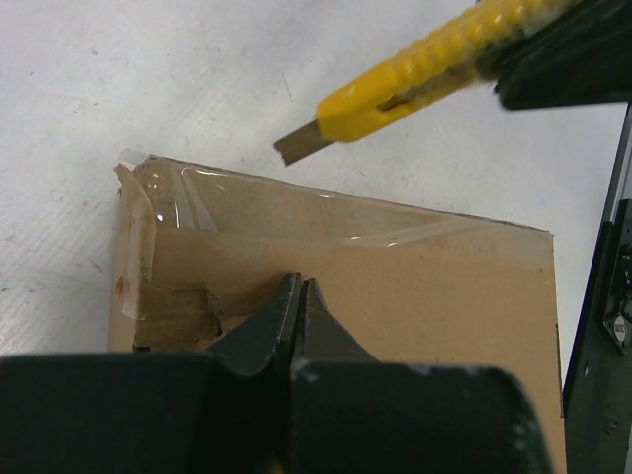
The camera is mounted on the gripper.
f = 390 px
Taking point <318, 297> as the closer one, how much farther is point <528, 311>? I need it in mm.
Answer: about 125 millimeters
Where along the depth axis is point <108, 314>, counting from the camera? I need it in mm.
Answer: about 166 millimeters
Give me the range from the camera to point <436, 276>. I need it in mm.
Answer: about 205 millimeters
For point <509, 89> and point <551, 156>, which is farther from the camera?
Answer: point <551, 156>
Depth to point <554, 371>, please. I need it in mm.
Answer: about 248 millimeters
